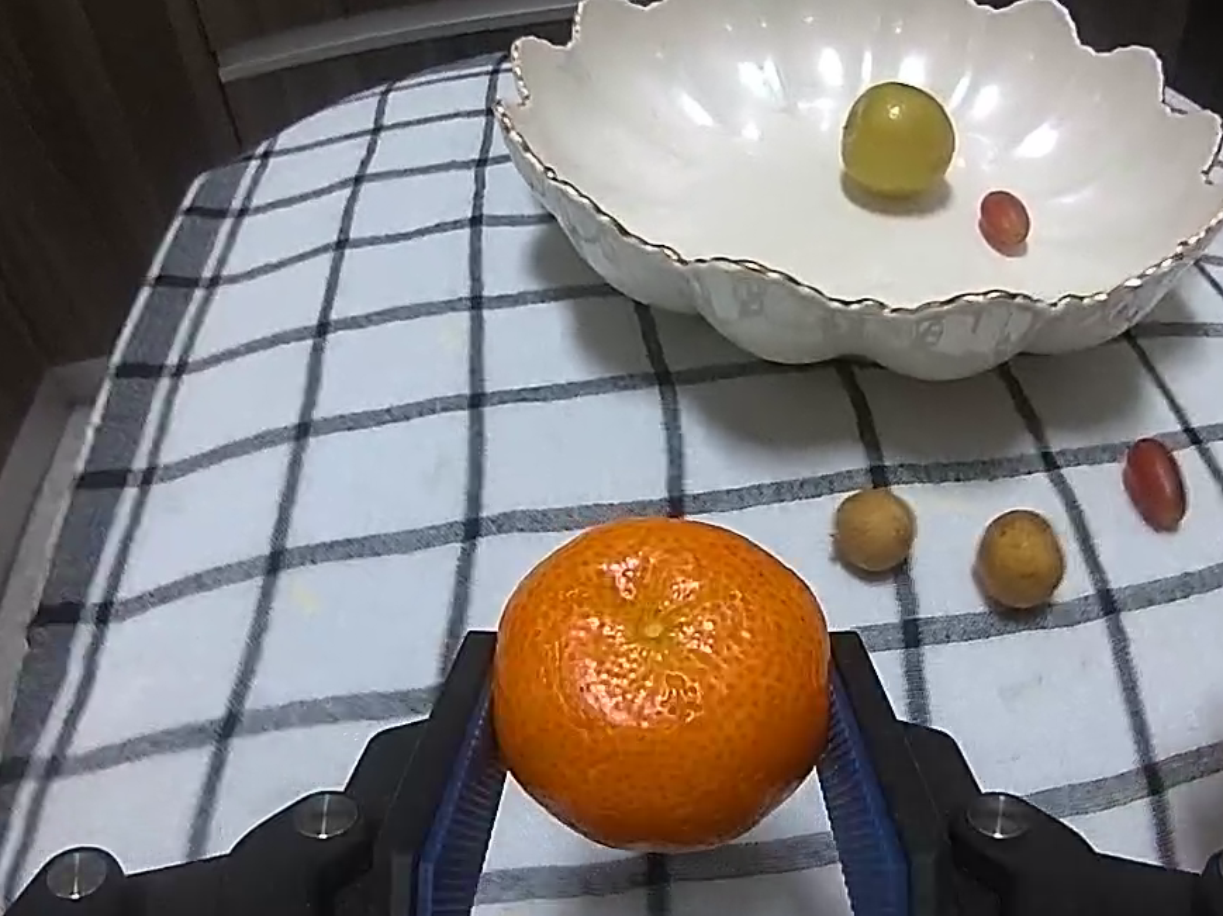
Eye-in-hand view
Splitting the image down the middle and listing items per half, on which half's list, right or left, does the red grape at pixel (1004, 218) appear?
right
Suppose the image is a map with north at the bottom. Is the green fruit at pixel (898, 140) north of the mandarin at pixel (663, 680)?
no
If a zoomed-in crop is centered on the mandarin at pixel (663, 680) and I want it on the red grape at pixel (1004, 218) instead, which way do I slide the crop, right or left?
right
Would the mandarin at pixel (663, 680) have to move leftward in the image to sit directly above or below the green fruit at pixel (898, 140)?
no
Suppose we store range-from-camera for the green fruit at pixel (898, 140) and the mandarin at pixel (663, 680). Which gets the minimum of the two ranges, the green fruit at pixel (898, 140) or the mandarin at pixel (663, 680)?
the mandarin
